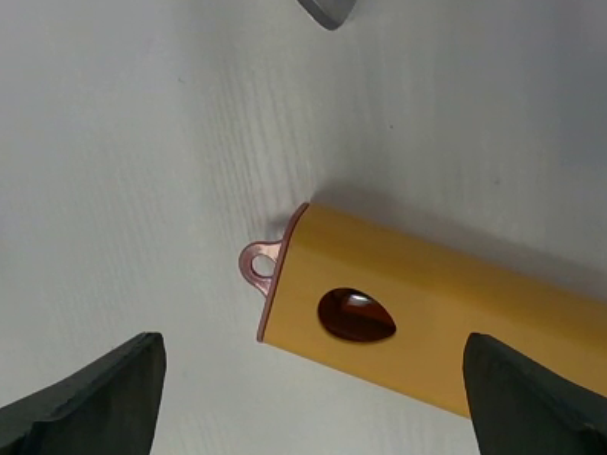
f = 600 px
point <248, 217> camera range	226 mm.
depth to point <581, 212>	193 mm.
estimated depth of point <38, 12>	220 mm.
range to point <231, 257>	233 mm.
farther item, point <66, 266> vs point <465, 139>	Point <66, 266>.
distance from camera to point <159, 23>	210 mm.
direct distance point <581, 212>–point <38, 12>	200 mm.
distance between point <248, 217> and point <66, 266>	88 mm.
